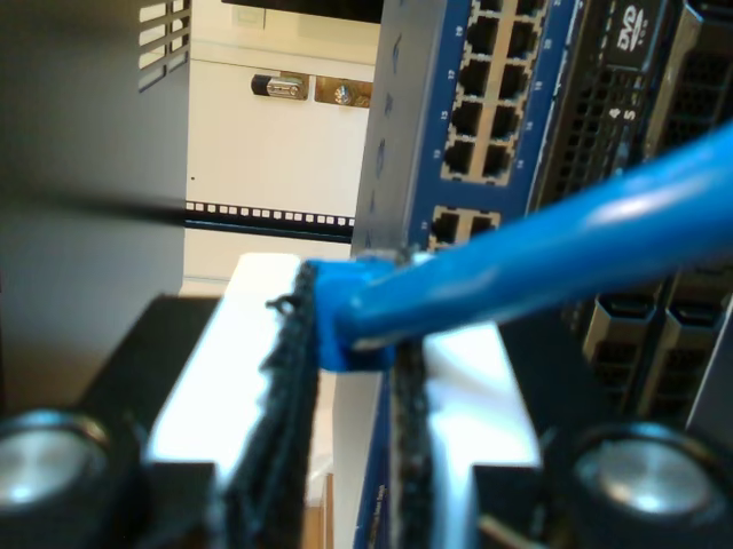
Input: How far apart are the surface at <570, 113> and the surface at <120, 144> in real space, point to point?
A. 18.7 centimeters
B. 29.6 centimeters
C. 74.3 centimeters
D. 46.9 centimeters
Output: B. 29.6 centimeters
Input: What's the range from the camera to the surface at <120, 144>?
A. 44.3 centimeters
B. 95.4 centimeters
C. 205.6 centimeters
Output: A. 44.3 centimeters
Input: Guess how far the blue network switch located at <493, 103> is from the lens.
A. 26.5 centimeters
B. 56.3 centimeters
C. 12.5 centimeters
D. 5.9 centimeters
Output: A. 26.5 centimeters
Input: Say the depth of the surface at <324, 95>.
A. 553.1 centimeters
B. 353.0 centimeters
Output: B. 353.0 centimeters
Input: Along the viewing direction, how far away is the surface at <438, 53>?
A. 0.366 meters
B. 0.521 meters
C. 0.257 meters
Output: C. 0.257 meters
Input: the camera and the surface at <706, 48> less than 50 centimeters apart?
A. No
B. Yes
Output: B. Yes
